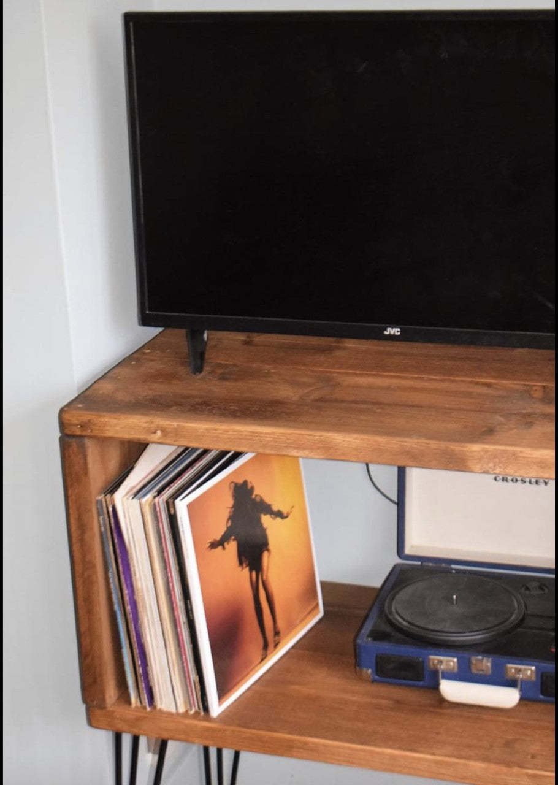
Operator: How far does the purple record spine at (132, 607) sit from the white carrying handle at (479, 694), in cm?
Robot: They're about 52.0 cm apart.
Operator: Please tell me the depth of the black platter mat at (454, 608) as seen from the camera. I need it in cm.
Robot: It's 233.9 cm away.
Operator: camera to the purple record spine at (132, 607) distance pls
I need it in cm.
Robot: About 222.6 cm from the camera.
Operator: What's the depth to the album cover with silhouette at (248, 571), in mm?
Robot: Around 2290 mm.
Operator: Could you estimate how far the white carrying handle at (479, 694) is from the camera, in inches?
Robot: About 87.8 in.
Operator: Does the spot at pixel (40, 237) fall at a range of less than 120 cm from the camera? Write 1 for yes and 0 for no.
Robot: 0
